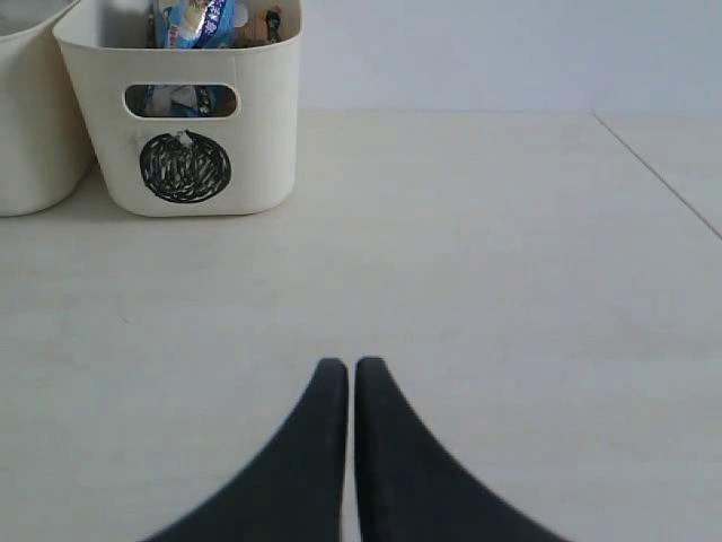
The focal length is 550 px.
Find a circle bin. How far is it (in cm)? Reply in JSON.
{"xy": [229, 164], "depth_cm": 43.6}
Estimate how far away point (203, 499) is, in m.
0.27
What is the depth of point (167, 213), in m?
0.46
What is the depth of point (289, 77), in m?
0.42
